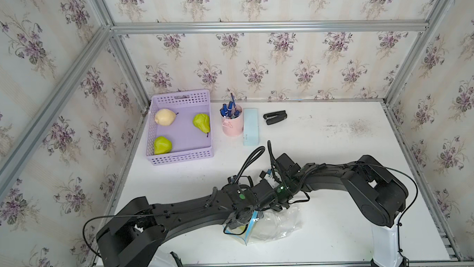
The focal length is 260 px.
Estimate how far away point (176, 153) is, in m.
0.953
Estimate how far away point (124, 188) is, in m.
0.950
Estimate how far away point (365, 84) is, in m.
1.224
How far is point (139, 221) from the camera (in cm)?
47.0
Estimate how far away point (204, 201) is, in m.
0.536
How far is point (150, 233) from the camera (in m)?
0.419
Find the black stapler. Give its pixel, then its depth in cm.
(275, 116), 113.4 cm
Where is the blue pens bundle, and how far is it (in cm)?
(230, 110), 107.5 cm
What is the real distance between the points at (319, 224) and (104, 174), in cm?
79.8
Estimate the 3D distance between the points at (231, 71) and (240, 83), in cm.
7.2
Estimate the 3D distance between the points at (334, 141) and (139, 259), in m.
0.866
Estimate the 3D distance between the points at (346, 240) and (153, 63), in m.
1.018
